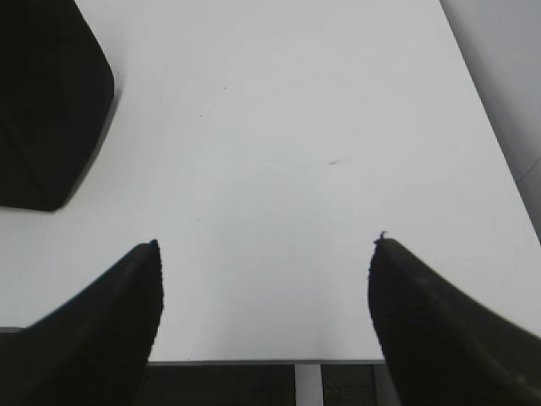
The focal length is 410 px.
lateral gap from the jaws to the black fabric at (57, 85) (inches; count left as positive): 6.8
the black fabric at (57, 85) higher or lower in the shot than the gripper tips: higher
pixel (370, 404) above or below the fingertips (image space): below
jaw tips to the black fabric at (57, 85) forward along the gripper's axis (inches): 10.4
